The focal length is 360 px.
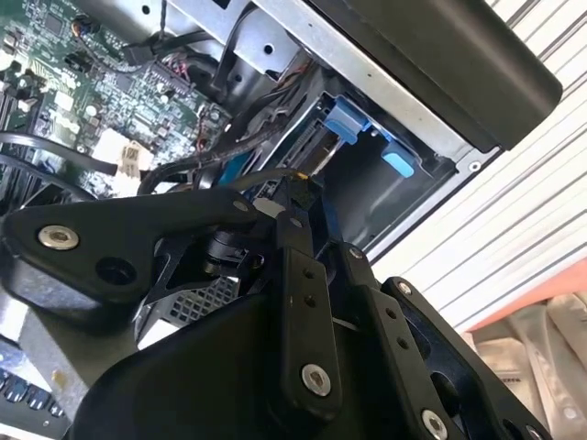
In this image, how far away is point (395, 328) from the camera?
3.37 inches

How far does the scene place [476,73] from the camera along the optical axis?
13.4cm

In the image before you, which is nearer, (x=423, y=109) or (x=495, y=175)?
(x=423, y=109)

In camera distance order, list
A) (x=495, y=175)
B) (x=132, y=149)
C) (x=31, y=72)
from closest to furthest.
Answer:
(x=132, y=149) < (x=31, y=72) < (x=495, y=175)

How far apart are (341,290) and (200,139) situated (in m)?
0.24

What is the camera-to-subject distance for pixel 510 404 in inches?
3.31

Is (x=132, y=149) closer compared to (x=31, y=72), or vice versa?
(x=132, y=149)

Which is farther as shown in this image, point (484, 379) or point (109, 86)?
point (109, 86)

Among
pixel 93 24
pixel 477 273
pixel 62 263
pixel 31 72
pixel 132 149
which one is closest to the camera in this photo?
pixel 62 263

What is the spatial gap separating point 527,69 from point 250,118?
142 millimetres

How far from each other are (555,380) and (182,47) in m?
0.69

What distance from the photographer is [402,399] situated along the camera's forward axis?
0.07m

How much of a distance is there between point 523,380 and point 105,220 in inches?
27.16

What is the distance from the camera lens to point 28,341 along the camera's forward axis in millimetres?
64

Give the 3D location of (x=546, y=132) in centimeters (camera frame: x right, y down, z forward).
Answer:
(22.2, -7.6, 31.4)

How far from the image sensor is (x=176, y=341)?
0.07 metres

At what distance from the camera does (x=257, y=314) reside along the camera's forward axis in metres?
0.08

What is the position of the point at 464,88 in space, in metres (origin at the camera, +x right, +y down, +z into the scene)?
(0.065, -0.049, 0.136)

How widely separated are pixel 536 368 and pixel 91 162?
0.68m

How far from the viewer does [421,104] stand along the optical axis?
14.1 cm

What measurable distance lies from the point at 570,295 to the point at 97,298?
35.90 inches

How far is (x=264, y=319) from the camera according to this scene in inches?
3.20

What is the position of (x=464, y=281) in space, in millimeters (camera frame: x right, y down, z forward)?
(200, 73, 420)
